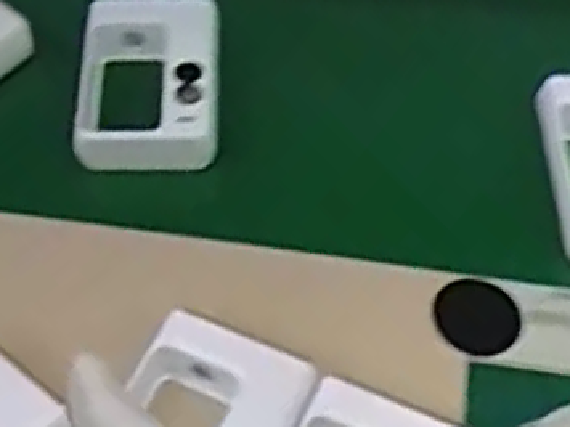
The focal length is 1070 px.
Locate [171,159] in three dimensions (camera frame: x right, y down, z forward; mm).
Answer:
(-56, -26, 523)

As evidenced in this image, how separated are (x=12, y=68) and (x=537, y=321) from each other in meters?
0.30

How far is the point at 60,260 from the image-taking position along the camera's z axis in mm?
481

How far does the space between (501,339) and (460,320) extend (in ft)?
0.06

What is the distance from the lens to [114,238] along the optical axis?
487 mm

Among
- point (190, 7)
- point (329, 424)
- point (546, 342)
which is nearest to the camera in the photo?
point (329, 424)

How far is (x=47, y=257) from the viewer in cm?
47.9

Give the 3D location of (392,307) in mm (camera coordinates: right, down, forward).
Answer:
(48, 42, 478)

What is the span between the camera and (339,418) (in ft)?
1.32

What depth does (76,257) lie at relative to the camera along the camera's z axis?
0.48 m

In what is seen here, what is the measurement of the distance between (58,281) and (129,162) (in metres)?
0.07

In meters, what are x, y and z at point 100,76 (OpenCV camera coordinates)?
(-0.098, -0.073, 0.565)

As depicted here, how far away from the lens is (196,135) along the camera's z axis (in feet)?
1.68

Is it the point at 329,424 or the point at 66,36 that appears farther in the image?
the point at 66,36

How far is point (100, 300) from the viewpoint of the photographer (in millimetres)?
484

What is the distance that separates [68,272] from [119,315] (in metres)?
0.03

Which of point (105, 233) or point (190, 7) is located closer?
point (105, 233)

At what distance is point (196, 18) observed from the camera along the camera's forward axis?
554 millimetres

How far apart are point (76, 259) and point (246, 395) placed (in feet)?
0.38

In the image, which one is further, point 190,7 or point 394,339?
point 190,7

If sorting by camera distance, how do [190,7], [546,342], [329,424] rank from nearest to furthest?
[329,424], [546,342], [190,7]

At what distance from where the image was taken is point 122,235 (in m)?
0.49

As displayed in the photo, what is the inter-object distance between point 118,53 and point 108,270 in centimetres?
13.5
